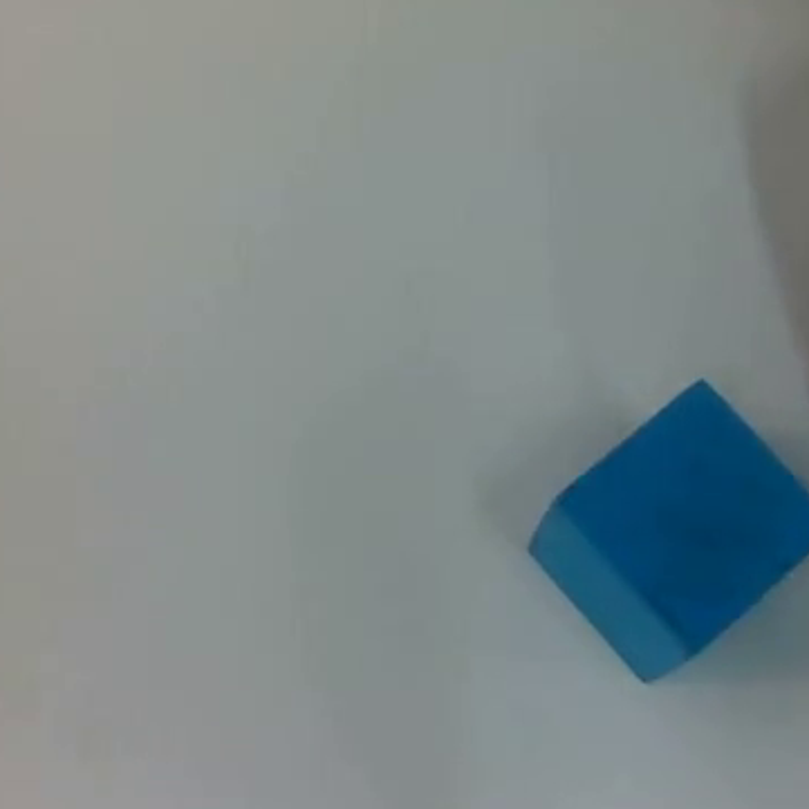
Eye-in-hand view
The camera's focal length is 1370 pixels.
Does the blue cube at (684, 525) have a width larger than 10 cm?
nope

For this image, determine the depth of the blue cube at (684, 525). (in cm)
approximately 31.6 cm

